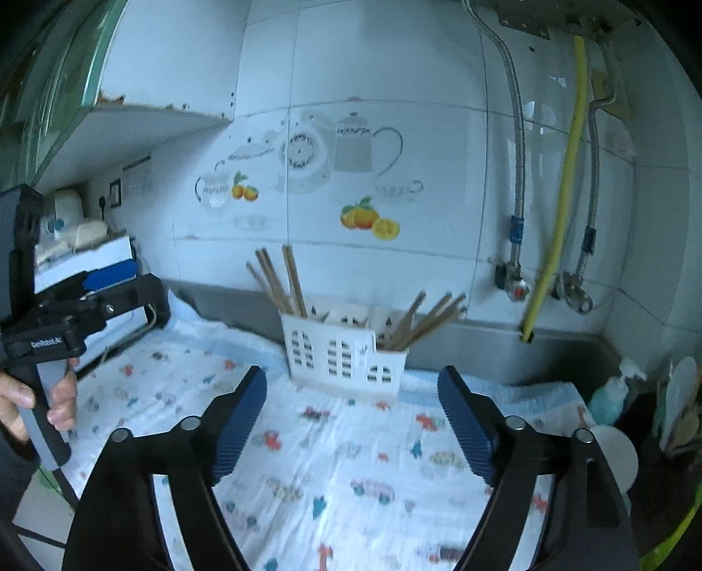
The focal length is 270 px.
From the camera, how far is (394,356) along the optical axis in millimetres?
373

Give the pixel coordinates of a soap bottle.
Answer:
(612, 393)

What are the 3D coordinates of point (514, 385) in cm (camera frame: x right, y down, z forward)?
(32.3, 17.1, 44.0)

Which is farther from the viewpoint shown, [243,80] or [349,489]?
[243,80]

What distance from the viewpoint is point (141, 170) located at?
19.57 inches

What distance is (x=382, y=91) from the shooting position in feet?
1.101

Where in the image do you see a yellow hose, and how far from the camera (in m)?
(557, 228), 0.313 m

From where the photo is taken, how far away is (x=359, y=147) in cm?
38.4

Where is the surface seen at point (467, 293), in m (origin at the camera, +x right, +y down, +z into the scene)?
(0.202, -0.008, 0.431)

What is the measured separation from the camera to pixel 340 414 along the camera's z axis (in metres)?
0.389

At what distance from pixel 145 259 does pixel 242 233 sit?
1.292ft

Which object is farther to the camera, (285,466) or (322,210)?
(322,210)

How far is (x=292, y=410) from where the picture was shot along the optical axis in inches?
15.43

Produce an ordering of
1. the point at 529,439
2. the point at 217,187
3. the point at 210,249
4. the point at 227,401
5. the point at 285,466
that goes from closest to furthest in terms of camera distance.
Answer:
1. the point at 529,439
2. the point at 227,401
3. the point at 285,466
4. the point at 217,187
5. the point at 210,249

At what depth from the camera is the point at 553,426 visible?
31.5 cm

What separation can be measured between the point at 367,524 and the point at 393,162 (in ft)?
1.624

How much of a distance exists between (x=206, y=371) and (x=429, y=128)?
0.578 meters

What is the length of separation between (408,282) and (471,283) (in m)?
0.109

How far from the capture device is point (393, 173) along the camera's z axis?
388 mm
